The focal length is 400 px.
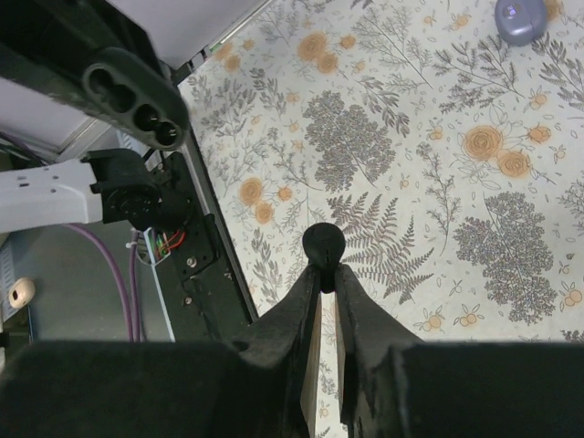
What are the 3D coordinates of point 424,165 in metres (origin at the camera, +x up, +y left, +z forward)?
(0.061, -0.152, 0.438)

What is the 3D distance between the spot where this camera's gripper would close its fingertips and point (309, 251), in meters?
0.012

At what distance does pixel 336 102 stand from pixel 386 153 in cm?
10.6

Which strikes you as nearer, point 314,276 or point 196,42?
point 314,276

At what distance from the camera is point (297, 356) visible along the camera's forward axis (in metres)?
0.082

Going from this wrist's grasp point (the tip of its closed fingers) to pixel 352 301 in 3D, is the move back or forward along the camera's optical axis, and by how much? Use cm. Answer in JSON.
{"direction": "back", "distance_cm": 5.1}

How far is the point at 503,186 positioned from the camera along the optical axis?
0.389 metres

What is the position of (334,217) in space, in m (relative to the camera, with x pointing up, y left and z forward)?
(0.002, -0.053, 0.483)

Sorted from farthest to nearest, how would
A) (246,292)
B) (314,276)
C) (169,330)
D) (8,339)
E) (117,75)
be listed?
(8,339)
(169,330)
(246,292)
(117,75)
(314,276)

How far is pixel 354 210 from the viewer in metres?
0.471

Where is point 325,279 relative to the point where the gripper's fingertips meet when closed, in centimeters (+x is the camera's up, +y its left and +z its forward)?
(-0.2, 0.2, -0.7)

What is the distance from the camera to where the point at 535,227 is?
0.366 meters

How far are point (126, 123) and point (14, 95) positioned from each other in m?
0.595

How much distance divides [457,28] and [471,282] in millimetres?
299

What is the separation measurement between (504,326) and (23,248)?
0.856 metres

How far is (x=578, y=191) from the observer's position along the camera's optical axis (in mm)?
353

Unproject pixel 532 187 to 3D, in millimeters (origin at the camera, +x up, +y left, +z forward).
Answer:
(32, -242, 375)

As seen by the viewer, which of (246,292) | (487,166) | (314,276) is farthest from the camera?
(246,292)

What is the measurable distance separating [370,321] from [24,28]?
27.3 cm

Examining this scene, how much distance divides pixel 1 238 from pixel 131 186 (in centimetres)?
51.7

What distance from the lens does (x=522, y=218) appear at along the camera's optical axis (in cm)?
37.4

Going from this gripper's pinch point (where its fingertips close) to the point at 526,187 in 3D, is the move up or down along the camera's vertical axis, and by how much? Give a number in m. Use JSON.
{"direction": "up", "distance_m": 0.052}

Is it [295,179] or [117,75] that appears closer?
[117,75]

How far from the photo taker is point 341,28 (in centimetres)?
53.7

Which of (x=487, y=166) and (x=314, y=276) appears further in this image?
(x=487, y=166)

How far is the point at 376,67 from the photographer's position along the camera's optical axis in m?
0.497

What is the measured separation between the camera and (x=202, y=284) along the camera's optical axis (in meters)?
0.565
